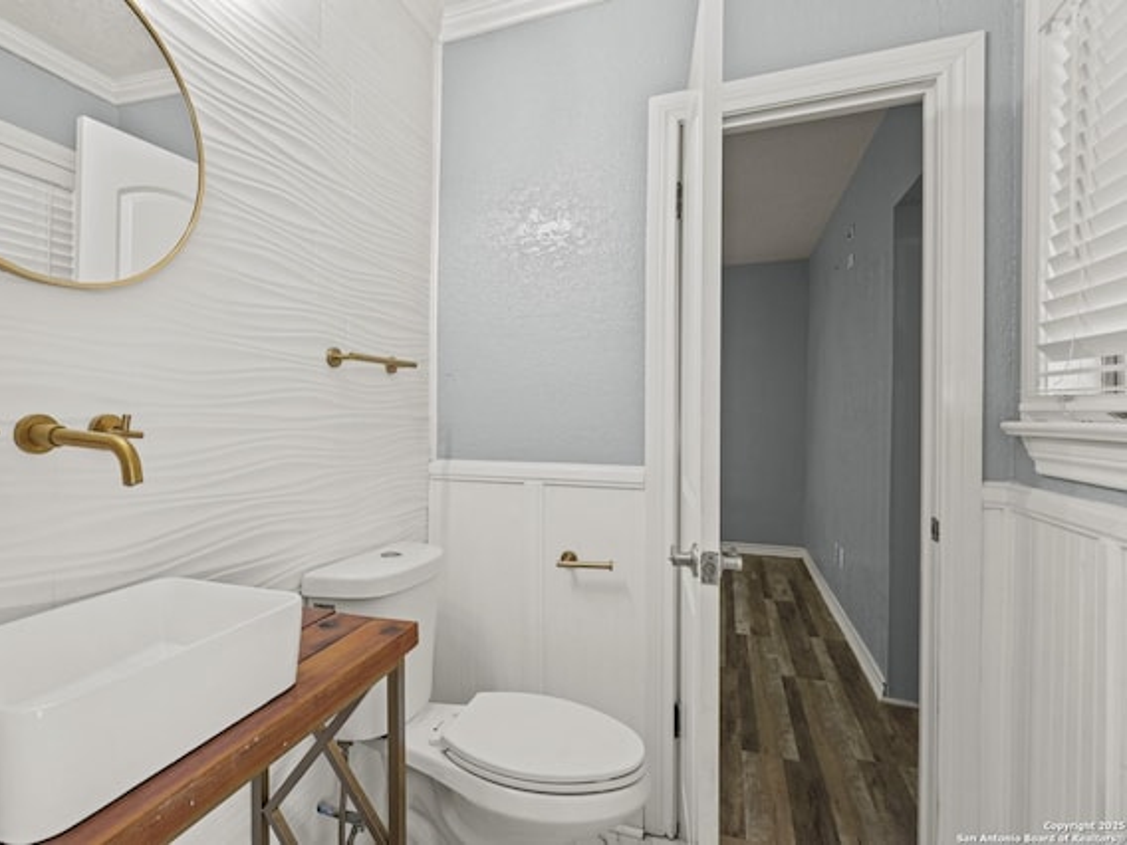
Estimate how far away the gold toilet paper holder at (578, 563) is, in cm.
177.8
